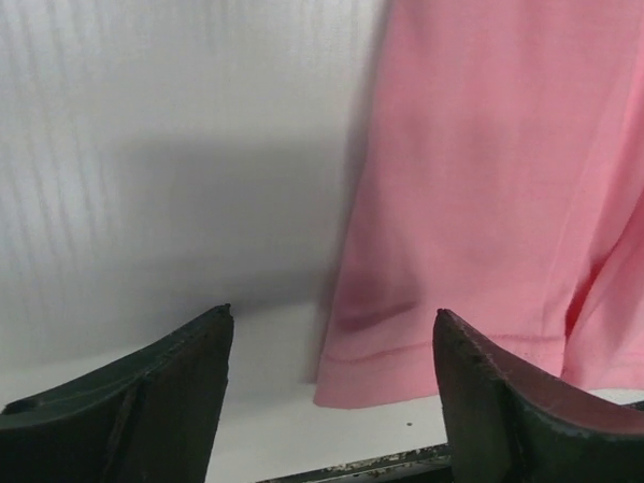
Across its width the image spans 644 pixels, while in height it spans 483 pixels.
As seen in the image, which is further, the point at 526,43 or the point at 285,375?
the point at 285,375

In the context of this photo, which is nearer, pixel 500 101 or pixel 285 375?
pixel 500 101

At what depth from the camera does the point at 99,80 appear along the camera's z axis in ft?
0.38

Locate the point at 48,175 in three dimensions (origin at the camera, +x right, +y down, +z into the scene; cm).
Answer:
(-6.9, -1.7, 12.2)

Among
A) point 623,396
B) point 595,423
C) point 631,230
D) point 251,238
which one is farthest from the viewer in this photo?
point 623,396

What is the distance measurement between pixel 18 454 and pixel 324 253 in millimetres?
103

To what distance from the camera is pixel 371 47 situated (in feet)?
0.41

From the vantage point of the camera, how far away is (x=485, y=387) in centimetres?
8.8

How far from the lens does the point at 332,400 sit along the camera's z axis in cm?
17.5

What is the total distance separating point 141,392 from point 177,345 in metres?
0.02

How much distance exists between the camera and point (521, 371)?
90 mm

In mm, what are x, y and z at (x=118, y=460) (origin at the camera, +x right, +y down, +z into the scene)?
(-33, 36, 78)

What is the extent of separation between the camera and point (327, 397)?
0.17 m

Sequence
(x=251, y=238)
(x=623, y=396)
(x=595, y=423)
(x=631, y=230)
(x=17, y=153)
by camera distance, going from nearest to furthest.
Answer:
(x=595, y=423), (x=17, y=153), (x=251, y=238), (x=631, y=230), (x=623, y=396)

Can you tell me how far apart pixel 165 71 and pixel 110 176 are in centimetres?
3.1

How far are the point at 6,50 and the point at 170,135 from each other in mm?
38

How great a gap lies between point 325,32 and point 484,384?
0.305 ft

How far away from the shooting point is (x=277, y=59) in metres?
0.12

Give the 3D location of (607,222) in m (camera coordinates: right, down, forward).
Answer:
(0.110, -0.007, 0.168)

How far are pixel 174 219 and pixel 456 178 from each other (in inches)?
3.43

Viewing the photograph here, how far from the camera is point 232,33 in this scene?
116 mm

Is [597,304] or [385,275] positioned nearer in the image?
[385,275]

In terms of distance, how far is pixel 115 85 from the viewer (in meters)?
0.12
